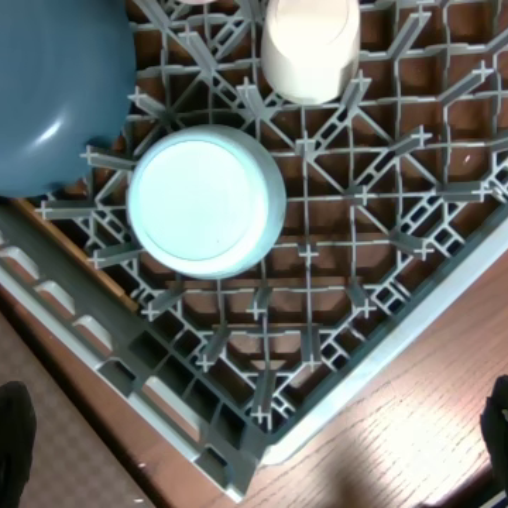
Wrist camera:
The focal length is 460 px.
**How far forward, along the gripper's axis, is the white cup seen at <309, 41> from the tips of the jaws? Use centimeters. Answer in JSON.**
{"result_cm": 24.0}

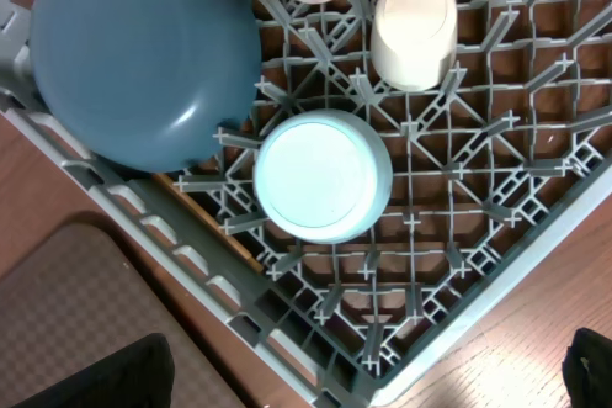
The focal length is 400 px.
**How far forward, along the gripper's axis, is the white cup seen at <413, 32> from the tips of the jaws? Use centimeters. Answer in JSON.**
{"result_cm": 24.0}

